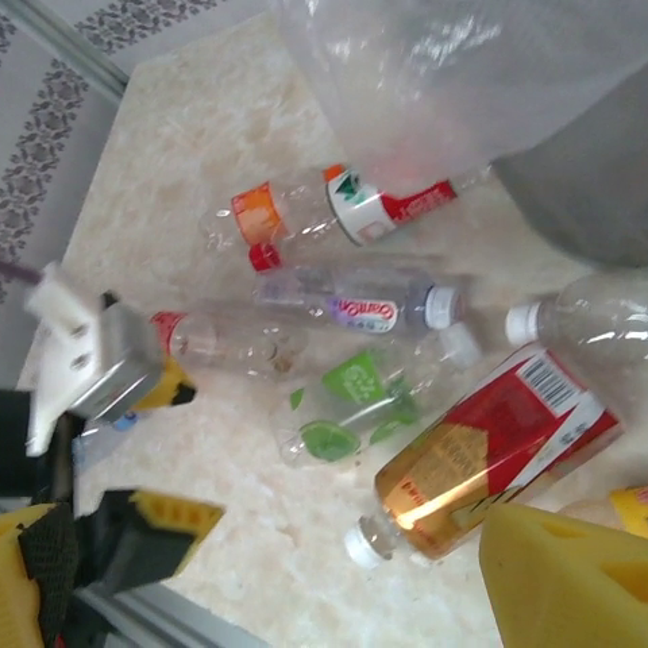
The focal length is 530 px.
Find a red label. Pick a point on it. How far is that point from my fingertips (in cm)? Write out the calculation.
Where the fingertips would meet: pixel (277, 530), depth ≈ 9.3 cm
Red label: pixel (404, 209), depth ≈ 42.6 cm
Forward = object depth − fingertip depth = 42.6 − 9.3 = 33.3 cm
Right of the fingertips ≈ 10.4 cm
Down from the fingertips ≈ -13.1 cm
Total distance = √(forward² + right² + down²) = √(33.3² + 10.4² + (-13.1)²) = 37.3 cm
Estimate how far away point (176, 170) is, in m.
0.715
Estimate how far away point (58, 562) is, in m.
0.088
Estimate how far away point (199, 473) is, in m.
0.513
